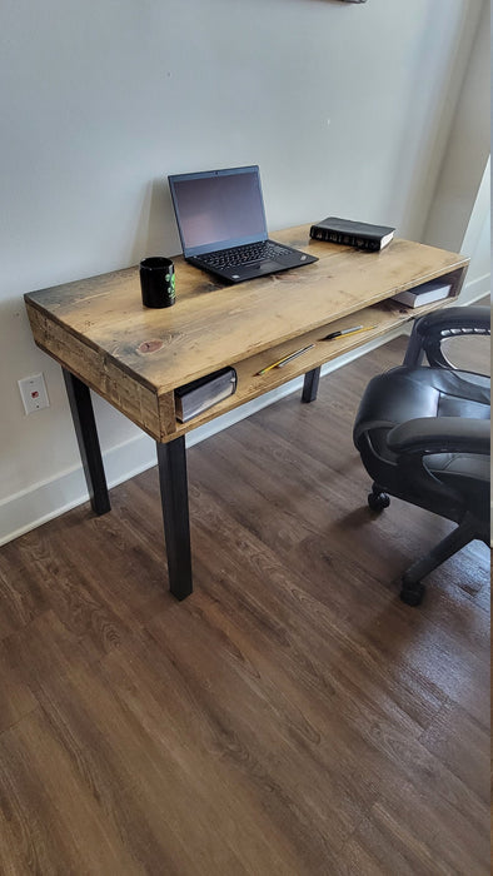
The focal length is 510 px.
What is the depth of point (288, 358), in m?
1.24
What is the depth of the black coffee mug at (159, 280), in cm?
113.4
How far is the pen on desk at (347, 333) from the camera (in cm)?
139.3
